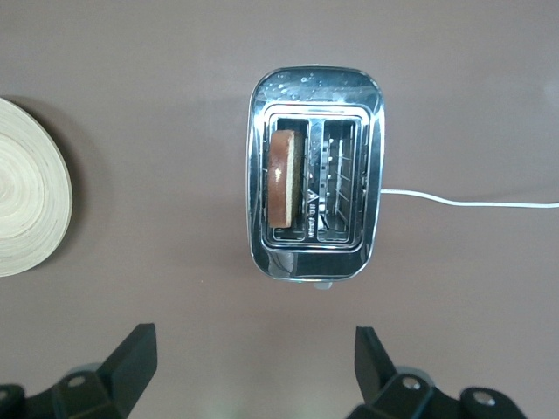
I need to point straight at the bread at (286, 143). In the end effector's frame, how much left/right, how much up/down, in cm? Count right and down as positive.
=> [+1.7, -10.6]
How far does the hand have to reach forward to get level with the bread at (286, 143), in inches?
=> 7.3
